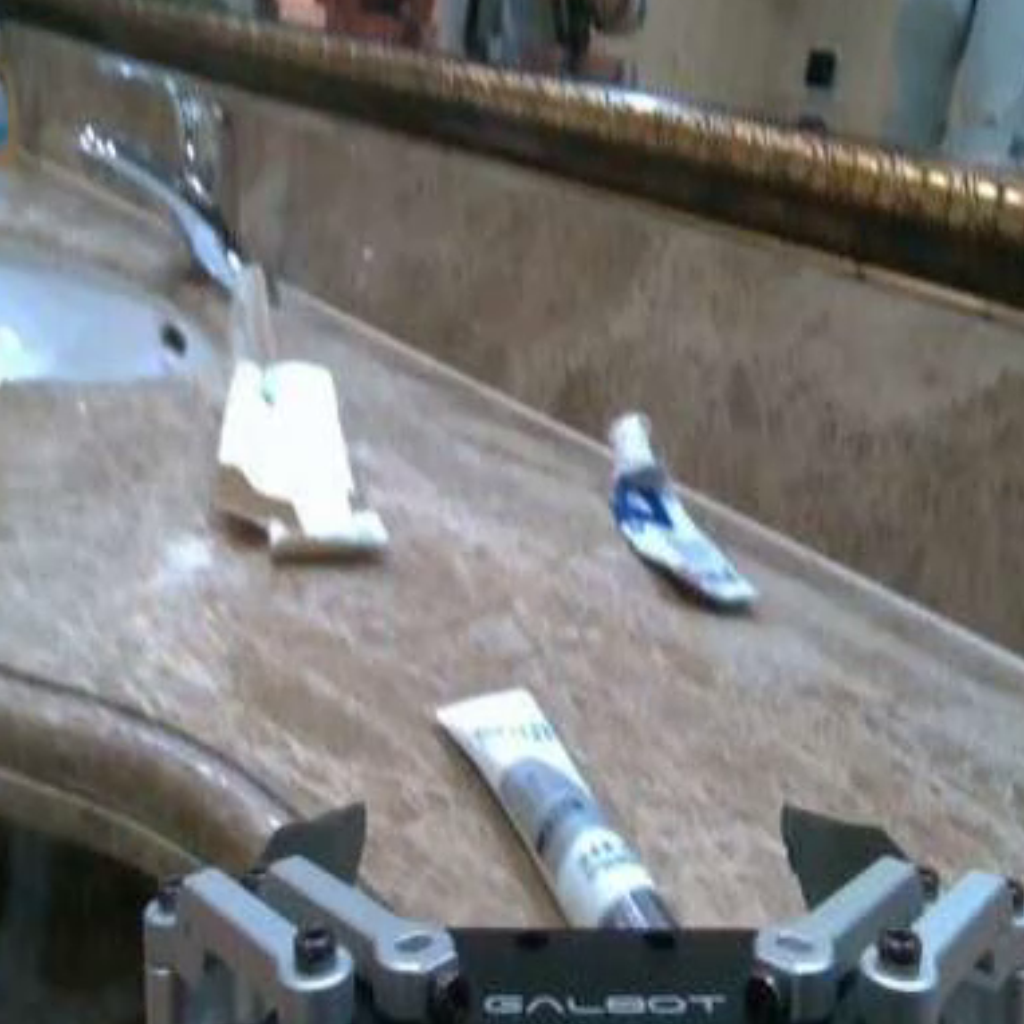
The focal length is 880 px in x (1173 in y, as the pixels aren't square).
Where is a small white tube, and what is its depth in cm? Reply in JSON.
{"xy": [596, 877], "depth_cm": 23.6}
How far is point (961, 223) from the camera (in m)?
0.453
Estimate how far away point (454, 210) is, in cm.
69.6
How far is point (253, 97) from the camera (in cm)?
85.7
